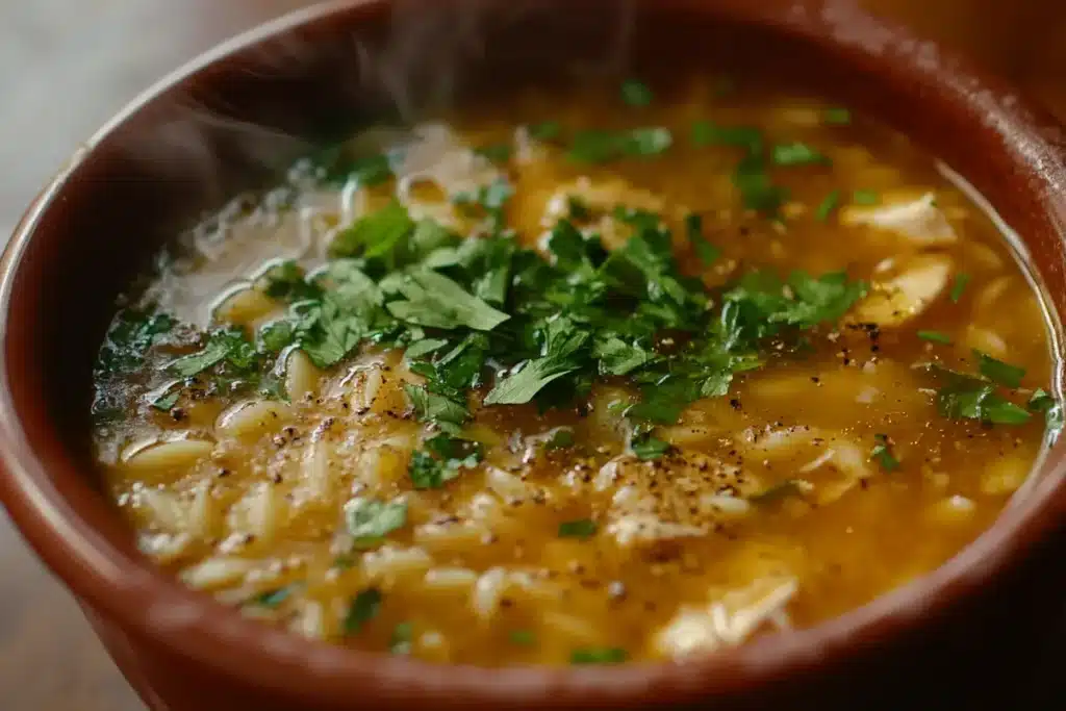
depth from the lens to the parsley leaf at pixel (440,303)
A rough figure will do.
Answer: Estimated at 24 cm.
